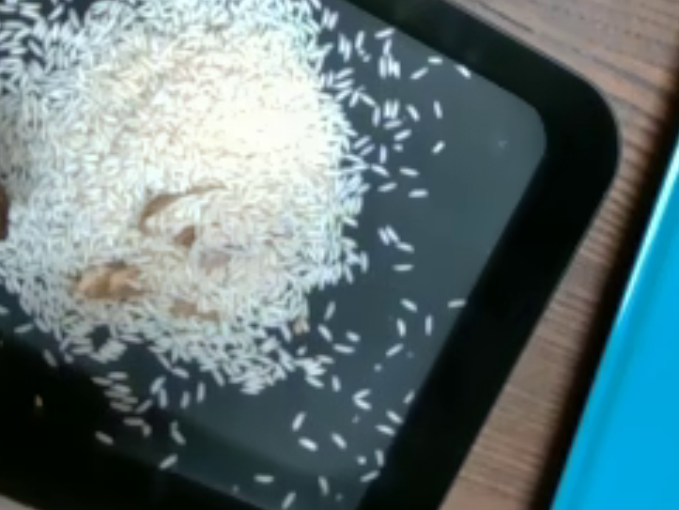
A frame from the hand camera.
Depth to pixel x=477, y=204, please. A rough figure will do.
31 cm
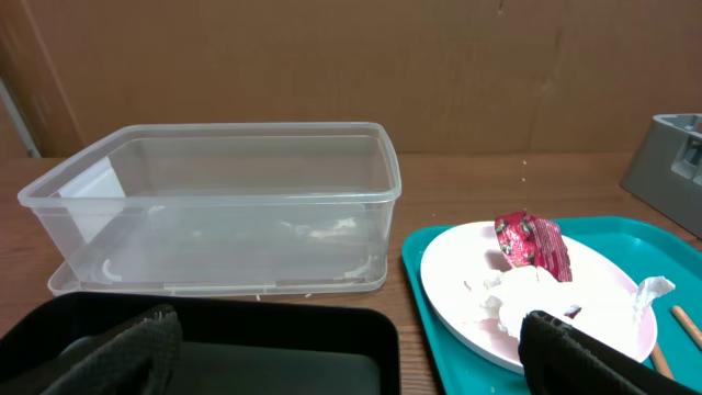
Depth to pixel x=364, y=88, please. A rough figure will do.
57 cm
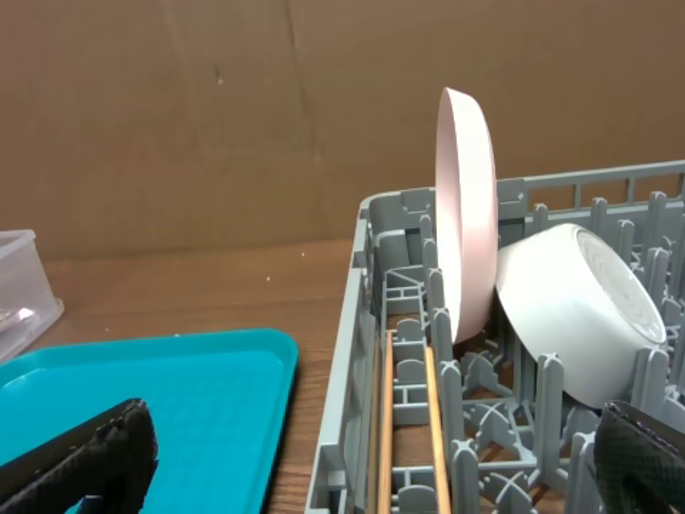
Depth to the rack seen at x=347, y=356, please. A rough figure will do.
25 cm
